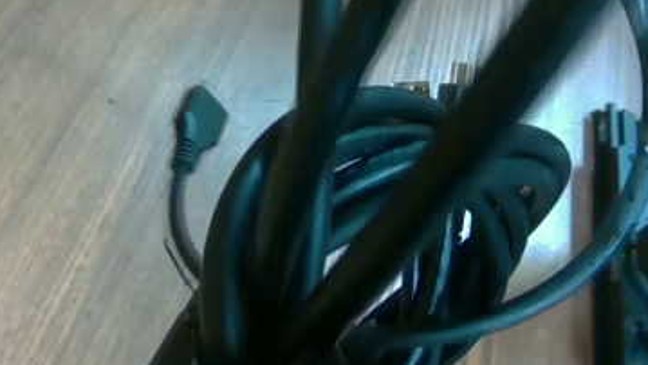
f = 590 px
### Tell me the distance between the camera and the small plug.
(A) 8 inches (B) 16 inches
(B)

